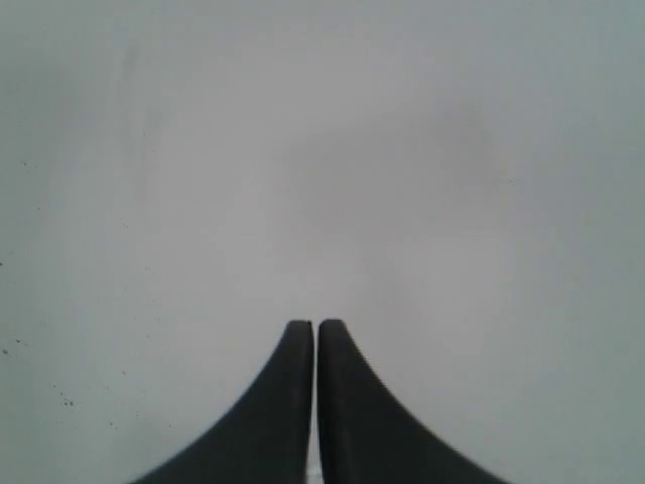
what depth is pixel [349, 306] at Its depth is about 66.7cm.
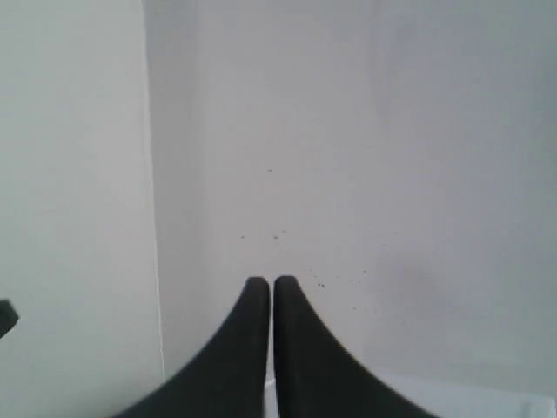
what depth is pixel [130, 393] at Its depth is about 100.2cm.
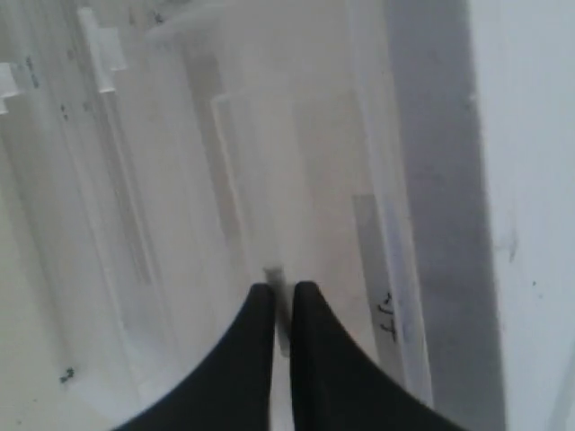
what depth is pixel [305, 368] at Its depth is about 7.7cm.
